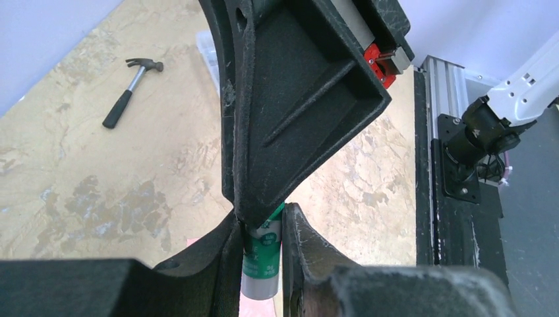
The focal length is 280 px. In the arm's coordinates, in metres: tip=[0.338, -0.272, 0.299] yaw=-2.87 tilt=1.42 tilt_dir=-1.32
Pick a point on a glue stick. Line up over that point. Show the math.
Glue stick: pixel (262, 239)
Spot straight below the gripper: (268, 207)
Error right in the image ≈ -0.003 m
Error up in the image ≈ -0.022 m
Image right, in the arm's axes = (cos(yaw), sin(yaw)) = (cos(-2.87), sin(-2.87)) = (-0.963, -0.268)
Image up, in the arm's axes = (-sin(yaw), cos(yaw)) = (0.268, -0.963)
Move = error right * image right + error up * image up = -0.003 * (-0.963, -0.268) + (-0.022) * (0.268, -0.963) = (-0.003, 0.022) m
New position = tip + move = (0.338, -0.272) + (-0.003, 0.022) = (0.335, -0.250) m
Length of the move = sqrt((-0.003)^2 + 0.022^2) = 0.022 m
Lined up to begin with (within 0.02 m)? 0.022 >= 0.02, so no
